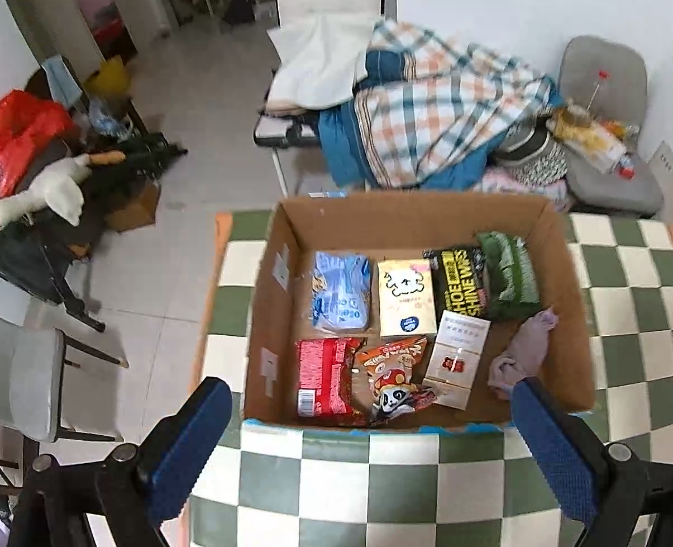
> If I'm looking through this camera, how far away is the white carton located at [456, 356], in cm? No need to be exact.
36 cm
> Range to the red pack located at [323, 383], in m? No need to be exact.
0.36 m
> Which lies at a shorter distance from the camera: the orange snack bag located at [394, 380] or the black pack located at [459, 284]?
the orange snack bag
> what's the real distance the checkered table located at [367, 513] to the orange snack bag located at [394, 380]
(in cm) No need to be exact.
17 cm
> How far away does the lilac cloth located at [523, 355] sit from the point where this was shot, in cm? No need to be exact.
33 cm
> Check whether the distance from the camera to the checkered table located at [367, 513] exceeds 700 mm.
no
